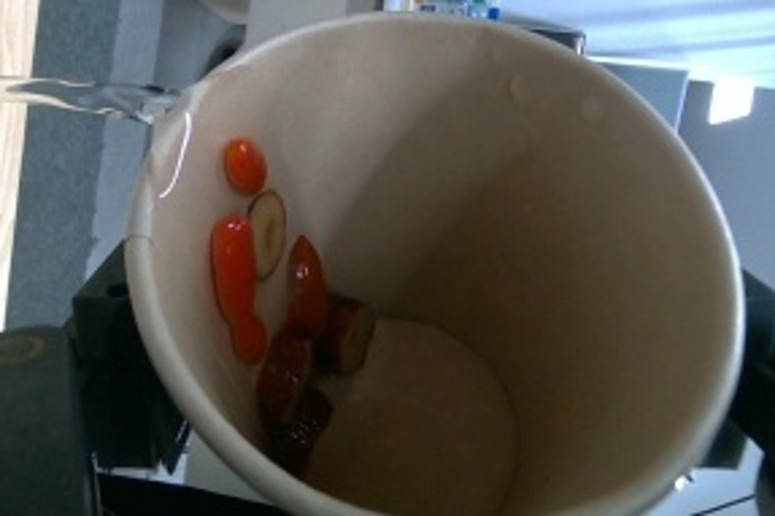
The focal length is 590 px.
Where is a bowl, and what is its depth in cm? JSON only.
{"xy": [500, 201], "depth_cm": 11.6}
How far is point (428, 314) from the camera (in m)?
0.151
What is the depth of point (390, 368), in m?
0.140
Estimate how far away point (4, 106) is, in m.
0.433
